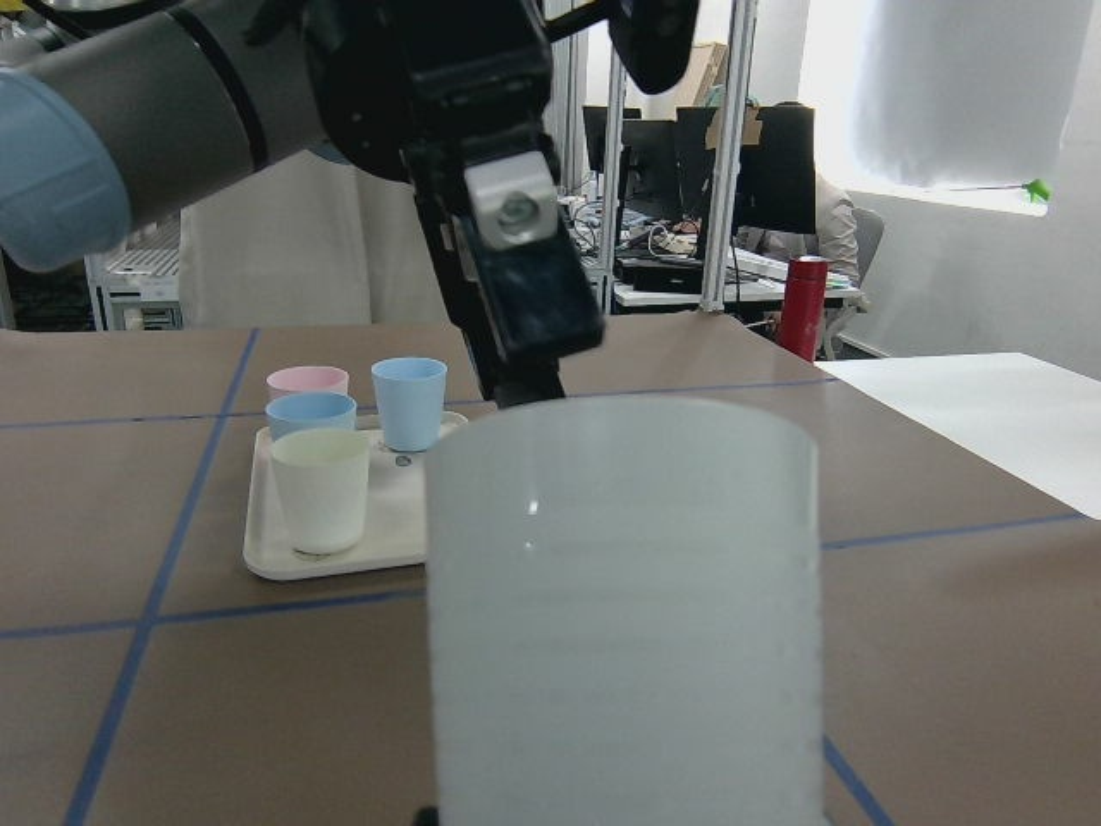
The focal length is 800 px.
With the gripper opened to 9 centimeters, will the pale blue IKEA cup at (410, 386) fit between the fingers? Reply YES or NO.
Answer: YES.
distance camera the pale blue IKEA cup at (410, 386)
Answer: 78.8 centimeters.
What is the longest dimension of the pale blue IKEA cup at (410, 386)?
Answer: 10.4 centimeters.
